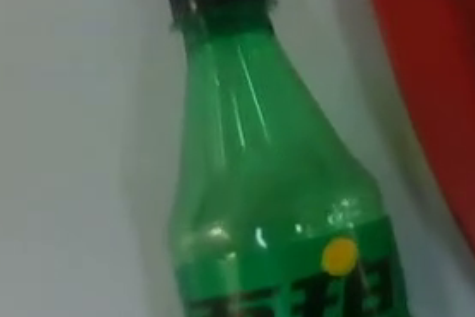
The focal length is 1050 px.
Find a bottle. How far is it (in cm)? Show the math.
Position in the image: (282, 237)
Edges: (176, 282), (389, 228)
Apparent size = √((389 − 176)² + (282 − 228)²) = 220 px
Real size ≈ 6.0 cm
Distance = focal length × real size / apparent size = 1050 × 6.0 / 220 = 28.6 cm
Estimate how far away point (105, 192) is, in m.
0.321
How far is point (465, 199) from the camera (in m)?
0.318
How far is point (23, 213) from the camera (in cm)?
31.5
